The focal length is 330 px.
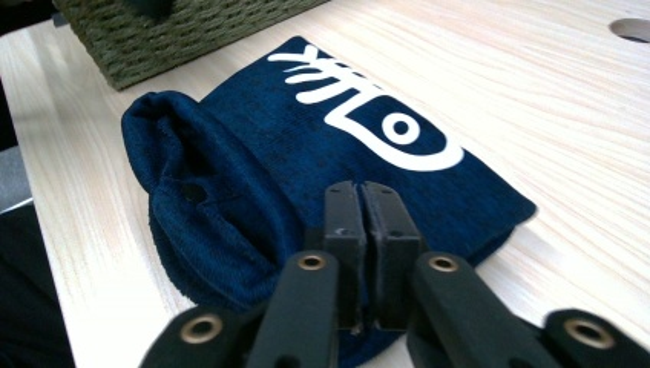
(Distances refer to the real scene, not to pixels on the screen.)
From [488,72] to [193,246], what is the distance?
10.95 inches

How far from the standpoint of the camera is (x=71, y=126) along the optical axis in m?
0.302

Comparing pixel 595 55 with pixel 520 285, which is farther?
pixel 595 55

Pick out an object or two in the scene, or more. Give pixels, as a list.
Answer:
- garment [345,144]

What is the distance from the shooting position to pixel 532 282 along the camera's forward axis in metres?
0.178

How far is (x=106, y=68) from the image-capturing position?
0.312m

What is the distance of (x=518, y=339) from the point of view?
5.0cm

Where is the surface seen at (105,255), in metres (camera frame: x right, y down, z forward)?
(-0.140, 0.046, 0.212)

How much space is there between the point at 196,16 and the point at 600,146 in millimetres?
364

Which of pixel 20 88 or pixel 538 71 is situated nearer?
pixel 538 71

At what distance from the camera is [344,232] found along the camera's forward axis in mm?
78

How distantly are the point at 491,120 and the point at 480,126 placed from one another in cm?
1.1

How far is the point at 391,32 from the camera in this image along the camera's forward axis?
344 millimetres

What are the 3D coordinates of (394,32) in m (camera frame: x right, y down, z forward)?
(0.073, -0.156, 0.343)

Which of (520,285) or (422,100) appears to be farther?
(422,100)

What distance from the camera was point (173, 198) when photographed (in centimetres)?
15.3

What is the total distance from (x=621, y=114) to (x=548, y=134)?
0.061 metres

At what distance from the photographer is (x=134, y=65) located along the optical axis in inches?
12.72
